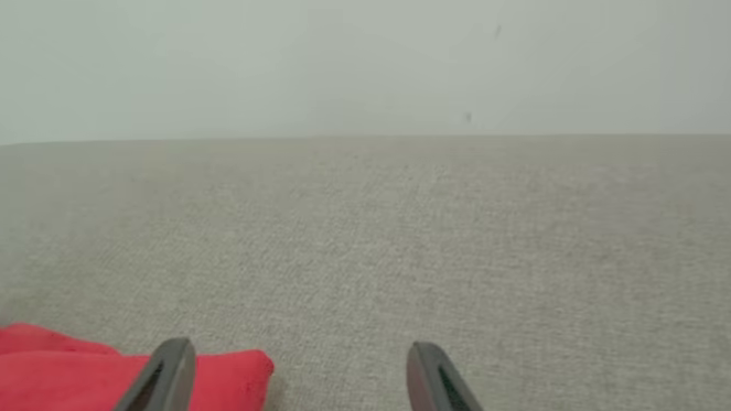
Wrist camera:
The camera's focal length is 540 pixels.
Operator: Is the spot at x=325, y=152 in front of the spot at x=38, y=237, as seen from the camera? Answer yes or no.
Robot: no
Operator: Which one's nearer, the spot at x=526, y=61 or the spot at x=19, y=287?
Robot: the spot at x=19, y=287
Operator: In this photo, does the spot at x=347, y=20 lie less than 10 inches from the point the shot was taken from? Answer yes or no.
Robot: no
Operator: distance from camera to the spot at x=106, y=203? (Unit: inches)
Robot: about 13 inches
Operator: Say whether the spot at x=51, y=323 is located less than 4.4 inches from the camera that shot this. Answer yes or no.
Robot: no
